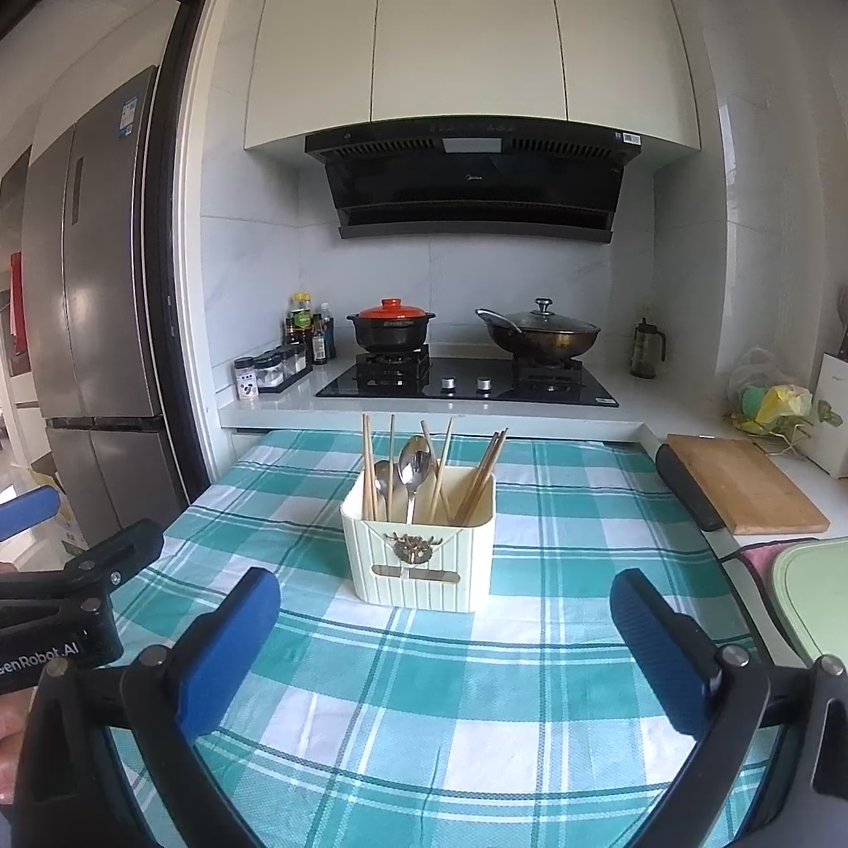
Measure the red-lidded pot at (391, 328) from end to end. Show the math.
Real size ≈ 20.2 cm
Opposite edges: (353, 325), (426, 325)
Size in the image = 426 − 353 = 73 px
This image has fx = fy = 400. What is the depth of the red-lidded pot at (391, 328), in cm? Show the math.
Depth = focal length × real size ÷ size in the image = 400 × 20.2 ÷ 73 = 110.7 cm
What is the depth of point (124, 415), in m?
0.885
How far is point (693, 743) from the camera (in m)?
0.241
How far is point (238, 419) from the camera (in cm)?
91.3
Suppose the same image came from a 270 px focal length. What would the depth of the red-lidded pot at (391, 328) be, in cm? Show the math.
Depth = focal length × real size ÷ size in the image = 270 × 20.2 ÷ 73 = 74.7 cm
